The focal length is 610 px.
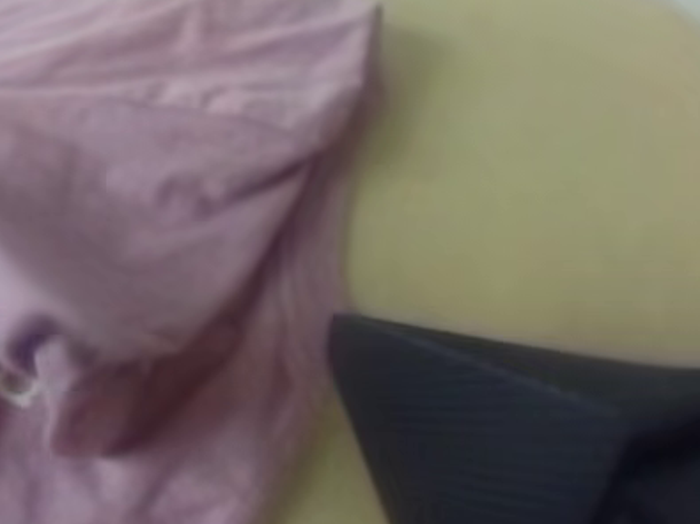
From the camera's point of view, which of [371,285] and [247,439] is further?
[371,285]

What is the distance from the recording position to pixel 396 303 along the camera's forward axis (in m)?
0.20

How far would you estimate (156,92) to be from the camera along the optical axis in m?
0.20

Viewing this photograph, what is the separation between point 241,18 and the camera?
219mm

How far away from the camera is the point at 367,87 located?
0.790ft

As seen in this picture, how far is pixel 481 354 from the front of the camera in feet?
0.26

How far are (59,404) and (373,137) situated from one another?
15.4 centimetres

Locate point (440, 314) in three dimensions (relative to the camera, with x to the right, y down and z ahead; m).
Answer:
(0.031, 0.018, 0.202)

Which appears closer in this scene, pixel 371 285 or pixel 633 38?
pixel 371 285

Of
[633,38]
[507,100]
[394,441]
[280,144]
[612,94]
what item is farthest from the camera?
[633,38]

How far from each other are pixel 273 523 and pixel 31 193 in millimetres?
122

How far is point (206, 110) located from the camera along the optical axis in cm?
19.8

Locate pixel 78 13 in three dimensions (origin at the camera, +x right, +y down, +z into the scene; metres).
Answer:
(-0.108, -0.102, 0.217)

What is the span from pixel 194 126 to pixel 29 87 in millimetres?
65

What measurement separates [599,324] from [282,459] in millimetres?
133

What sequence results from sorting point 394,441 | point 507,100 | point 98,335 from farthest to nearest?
1. point 507,100
2. point 98,335
3. point 394,441

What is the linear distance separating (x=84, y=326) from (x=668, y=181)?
0.922ft

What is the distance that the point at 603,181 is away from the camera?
263 millimetres

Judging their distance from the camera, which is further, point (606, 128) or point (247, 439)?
point (606, 128)

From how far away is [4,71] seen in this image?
190 millimetres

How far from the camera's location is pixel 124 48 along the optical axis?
20.8 centimetres

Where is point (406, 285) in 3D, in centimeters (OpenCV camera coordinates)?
(1.9, 0.8, 20.3)

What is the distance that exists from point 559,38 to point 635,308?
0.529ft
